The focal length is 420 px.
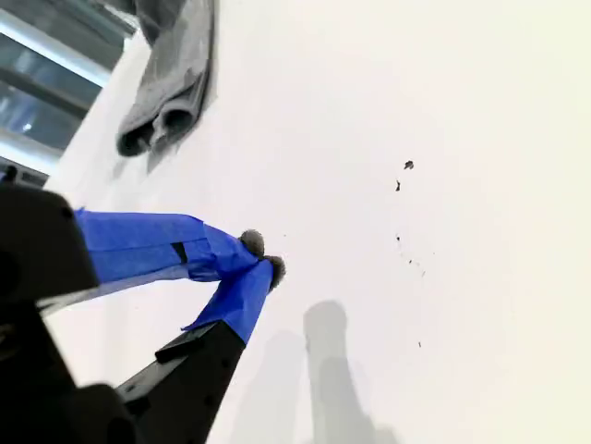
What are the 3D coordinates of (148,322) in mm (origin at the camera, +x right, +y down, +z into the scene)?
(-95, 63, 263)

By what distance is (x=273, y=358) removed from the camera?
16.8 cm

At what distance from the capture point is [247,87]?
0.910ft

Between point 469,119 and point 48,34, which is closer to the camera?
point 469,119

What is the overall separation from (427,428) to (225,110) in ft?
0.78

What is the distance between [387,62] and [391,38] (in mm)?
13

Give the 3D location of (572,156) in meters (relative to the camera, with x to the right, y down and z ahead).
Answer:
(0.072, -0.017, 0.111)

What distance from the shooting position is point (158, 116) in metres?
0.35

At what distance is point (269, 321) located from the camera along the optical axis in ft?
0.58

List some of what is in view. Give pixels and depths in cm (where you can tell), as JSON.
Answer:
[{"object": "table", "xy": [415, 277], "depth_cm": 13.3}, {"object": "towel", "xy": [172, 82]}]

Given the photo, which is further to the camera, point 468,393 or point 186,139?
point 186,139

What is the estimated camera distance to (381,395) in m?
0.13

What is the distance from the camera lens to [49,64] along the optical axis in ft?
8.18

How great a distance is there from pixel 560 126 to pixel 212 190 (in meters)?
0.20

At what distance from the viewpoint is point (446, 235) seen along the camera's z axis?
130 mm

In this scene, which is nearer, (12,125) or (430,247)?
(430,247)

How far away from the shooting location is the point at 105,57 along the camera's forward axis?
8.724ft

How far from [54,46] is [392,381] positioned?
9.808ft
